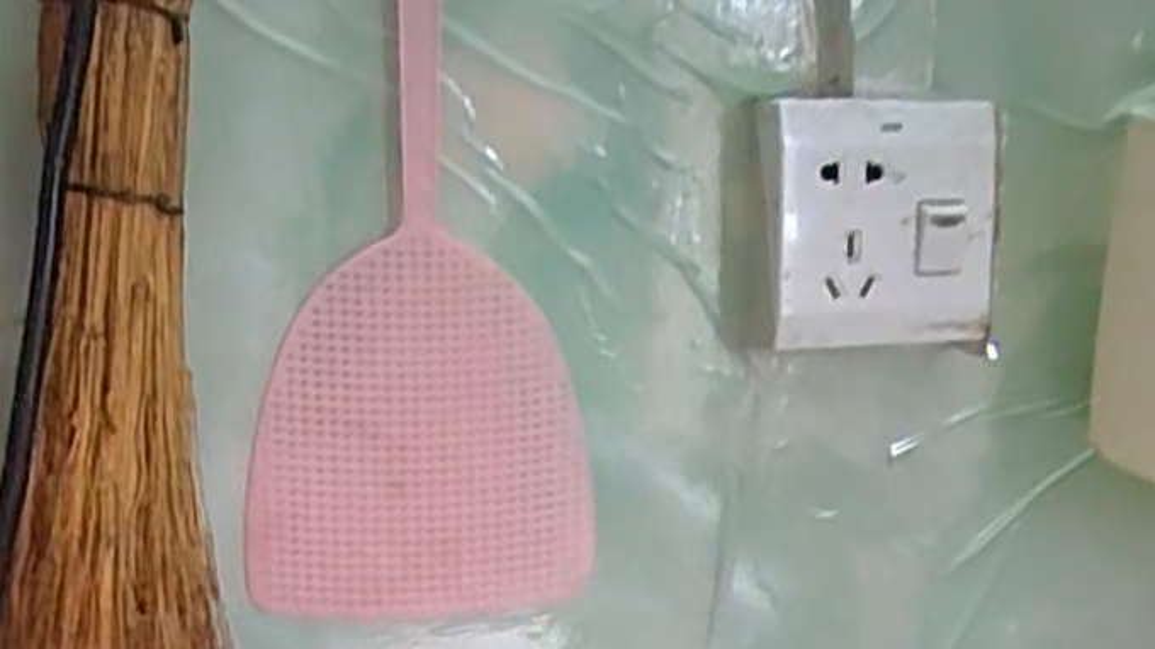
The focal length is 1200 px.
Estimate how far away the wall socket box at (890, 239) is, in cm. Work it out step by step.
Endpoints: (874, 99), (874, 345)
Actual span ≈ 8.7 cm
Span in the image = 345 - 99 = 246 px
Distance = focal length × actual span / span in the image = 1200 × 8.7 / 246 = 42.4 cm
